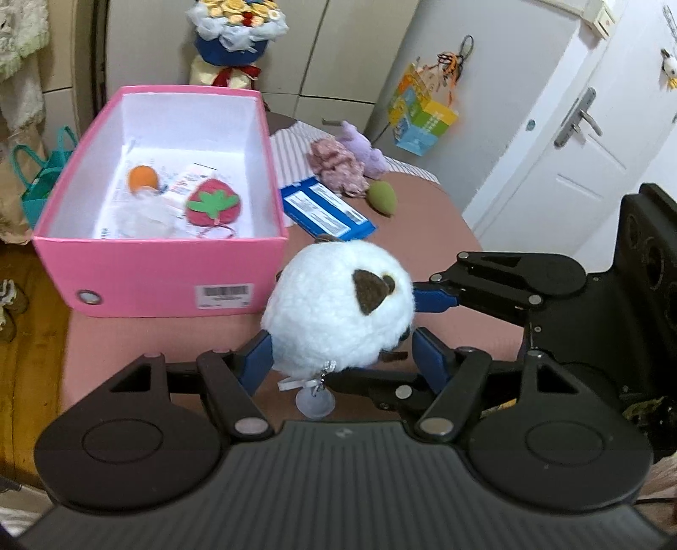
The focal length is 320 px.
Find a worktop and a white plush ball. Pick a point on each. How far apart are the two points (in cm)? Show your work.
Worktop: at (423, 236), depth ≈ 47.1 cm
White plush ball: at (338, 308), depth ≈ 13.6 cm
Difference across the image ≈ 13.8 cm
Depth difference = 47.1 - 13.6 = 33.5 cm
Straight-line distance = sqrt(difference across the image^2 + depth difference^2) = sqrt(13.8^2 + 33.5^2) = 36.2 cm
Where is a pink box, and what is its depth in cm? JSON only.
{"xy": [169, 270], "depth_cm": 21.2}
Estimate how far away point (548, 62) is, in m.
0.534
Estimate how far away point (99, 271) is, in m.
0.188
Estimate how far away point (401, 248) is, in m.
0.435
